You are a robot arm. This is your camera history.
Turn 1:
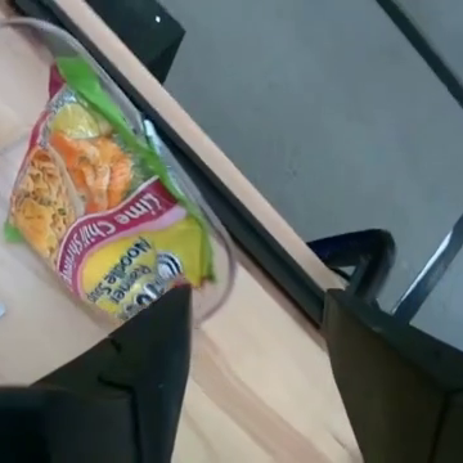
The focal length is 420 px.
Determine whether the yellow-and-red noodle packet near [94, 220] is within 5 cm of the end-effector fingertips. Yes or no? No.
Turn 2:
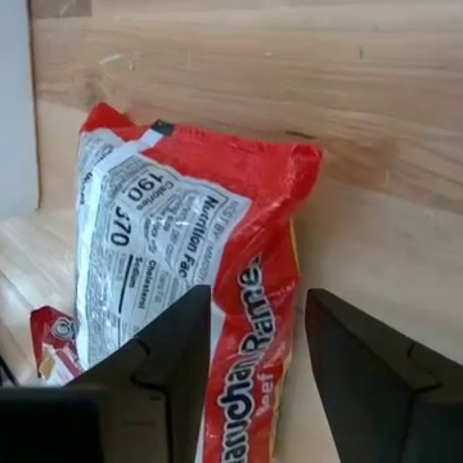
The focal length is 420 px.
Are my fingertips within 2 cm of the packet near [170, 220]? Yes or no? No.
